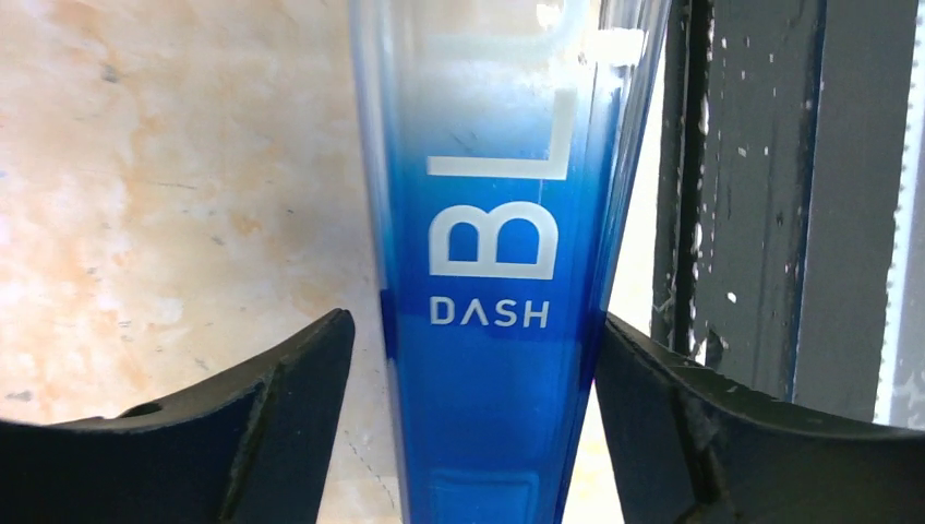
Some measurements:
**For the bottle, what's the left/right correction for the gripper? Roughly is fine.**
right 7 millimetres

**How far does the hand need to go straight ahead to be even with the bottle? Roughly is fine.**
8 millimetres

